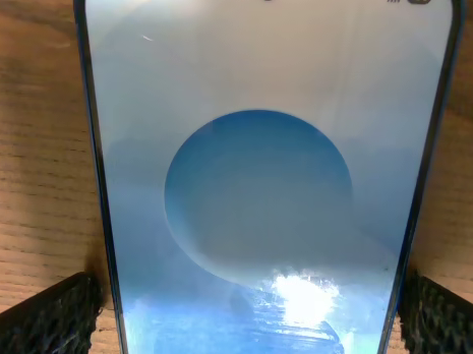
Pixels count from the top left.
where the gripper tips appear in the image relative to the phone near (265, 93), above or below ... below
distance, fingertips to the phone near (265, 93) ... 5.6 centimeters
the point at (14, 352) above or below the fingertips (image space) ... below
